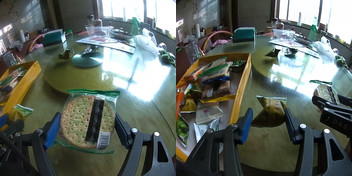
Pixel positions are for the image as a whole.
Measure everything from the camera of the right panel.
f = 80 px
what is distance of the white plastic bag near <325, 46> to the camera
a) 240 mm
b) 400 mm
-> b
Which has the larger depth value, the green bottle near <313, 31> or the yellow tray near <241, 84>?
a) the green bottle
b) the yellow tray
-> a
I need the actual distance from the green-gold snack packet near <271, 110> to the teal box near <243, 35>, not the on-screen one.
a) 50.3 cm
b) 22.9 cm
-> a
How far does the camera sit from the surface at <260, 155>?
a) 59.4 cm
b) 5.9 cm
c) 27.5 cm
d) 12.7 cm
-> d
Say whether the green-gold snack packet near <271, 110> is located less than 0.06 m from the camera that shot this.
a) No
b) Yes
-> a
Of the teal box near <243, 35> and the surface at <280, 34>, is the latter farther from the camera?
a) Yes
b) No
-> a
